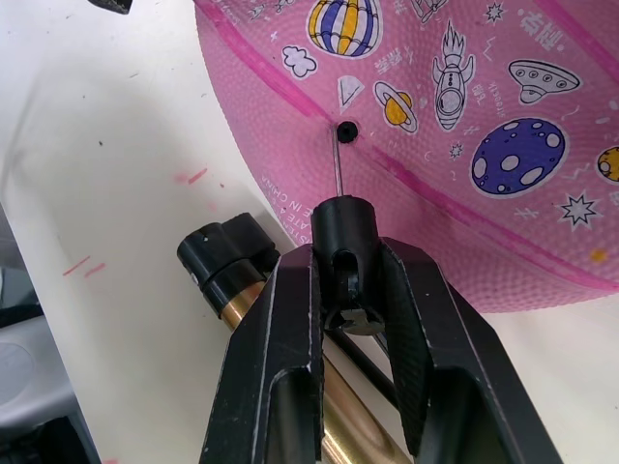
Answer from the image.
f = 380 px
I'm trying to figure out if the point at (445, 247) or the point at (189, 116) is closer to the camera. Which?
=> Should be the point at (445, 247).
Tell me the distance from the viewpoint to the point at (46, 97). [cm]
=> Depth: 28.2 centimetres.
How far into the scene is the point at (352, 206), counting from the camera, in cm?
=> About 9.5 centimetres from the camera.
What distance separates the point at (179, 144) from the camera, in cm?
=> Looks like 24.3 centimetres.
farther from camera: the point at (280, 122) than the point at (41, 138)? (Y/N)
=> N.
